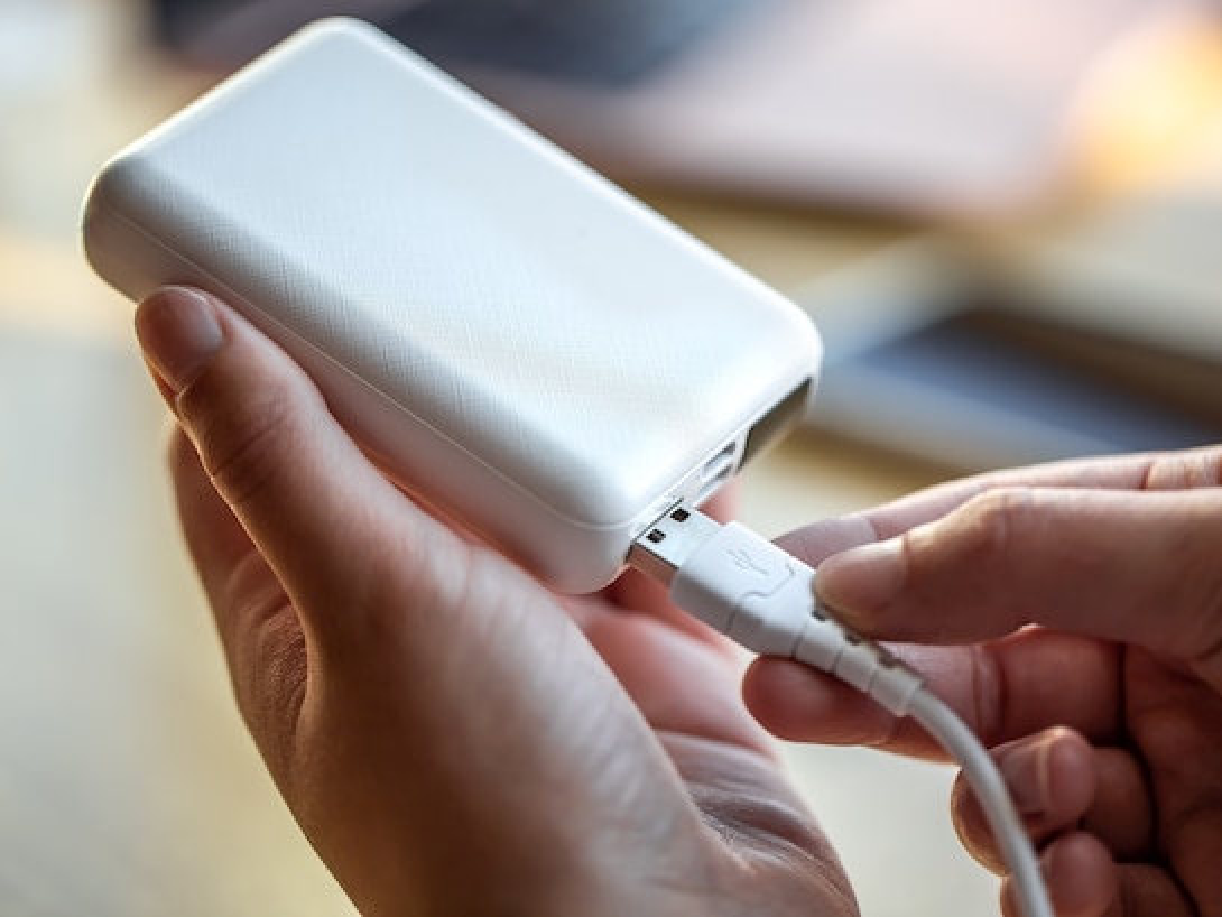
The real width of the usb cable connector located at <763, 601> is roughly 1.3 cm.
The distance between the lens and the usb cable connector located at <763, 601> is 34.8 cm.
